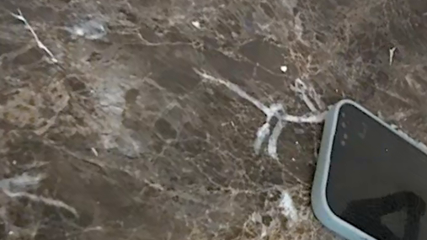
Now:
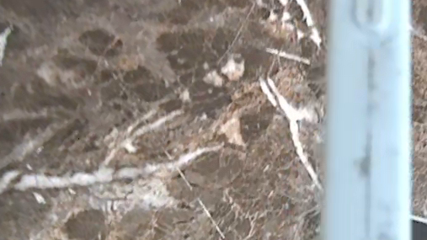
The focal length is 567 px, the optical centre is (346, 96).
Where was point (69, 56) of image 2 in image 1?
[418, 76]
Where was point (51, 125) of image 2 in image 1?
[411, 109]
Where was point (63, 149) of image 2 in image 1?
[415, 125]
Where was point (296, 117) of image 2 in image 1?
out of view
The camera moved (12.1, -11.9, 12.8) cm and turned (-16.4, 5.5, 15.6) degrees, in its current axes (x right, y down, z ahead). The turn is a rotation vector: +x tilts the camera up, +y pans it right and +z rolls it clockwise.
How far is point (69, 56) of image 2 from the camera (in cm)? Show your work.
Same point in image 1: (418, 76)
Lens distortion: small
With the camera's turn undone = (418, 76) rotated by (16.4, -5.5, -15.6) degrees = (335, -103)
Shift in x = 335 - 69 = 266 px
Pixels from centre = 335 - 346 = -11 px
Depth = (focal length * move right - pixels from centre * move ahead) / shift = (567 * 12.1 - (-11) * 12.8) / 266 = (6860.7 - (-140.8)) / 266 = 7001.5 / 266 = 26.3 cm
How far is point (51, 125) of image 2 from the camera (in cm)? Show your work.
Same point in image 1: (411, 109)
Lens distortion: small
With the camera's turn undone = (411, 109) rotated by (16.4, -5.5, -15.6) degrees = (337, -66)
Shift in x = 337 - 51 = 286 px
Pixels from centre = 337 - 346 = -9 px
Depth = (focal length * move right - pixels from centre * move ahead) / shift = (567 * 12.1 - (-9) * 12.8) / 286 = (6860.7 - (-115.2)) / 286 = 6975.9 / 286 = 24.4 cm
